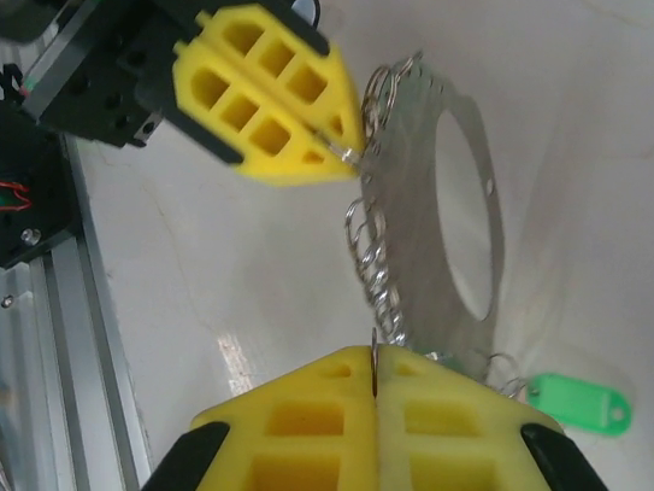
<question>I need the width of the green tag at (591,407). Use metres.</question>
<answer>0.023</answer>
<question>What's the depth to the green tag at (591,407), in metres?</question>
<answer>0.233</answer>
